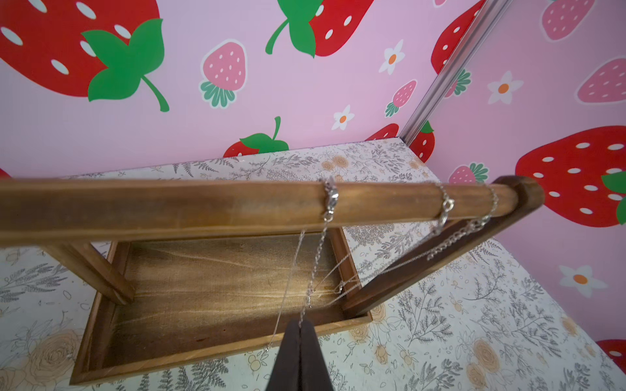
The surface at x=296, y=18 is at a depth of 324 millimeters.
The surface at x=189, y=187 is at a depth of 68 millimeters.
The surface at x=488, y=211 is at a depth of 112 millimeters.
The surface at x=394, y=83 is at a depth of 507 millimeters.
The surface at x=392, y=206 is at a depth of 92 millimeters.
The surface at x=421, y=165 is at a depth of 575 millimeters.
